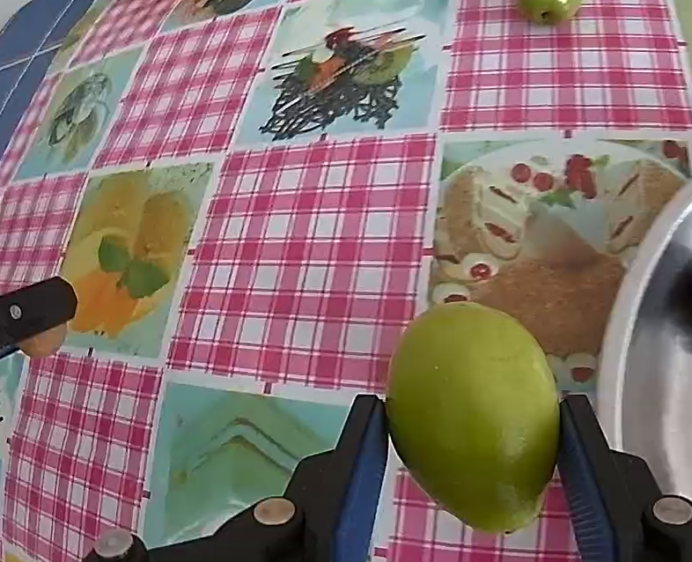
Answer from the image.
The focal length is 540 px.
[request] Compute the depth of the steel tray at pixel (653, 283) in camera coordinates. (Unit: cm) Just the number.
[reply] 15.8
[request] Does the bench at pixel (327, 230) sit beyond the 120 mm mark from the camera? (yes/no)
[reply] Yes
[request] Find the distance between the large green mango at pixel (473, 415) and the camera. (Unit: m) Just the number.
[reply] 0.102
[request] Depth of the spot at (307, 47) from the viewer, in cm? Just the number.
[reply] 31.3
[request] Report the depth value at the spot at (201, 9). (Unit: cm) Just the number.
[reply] 38.1
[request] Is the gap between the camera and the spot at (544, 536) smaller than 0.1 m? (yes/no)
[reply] No
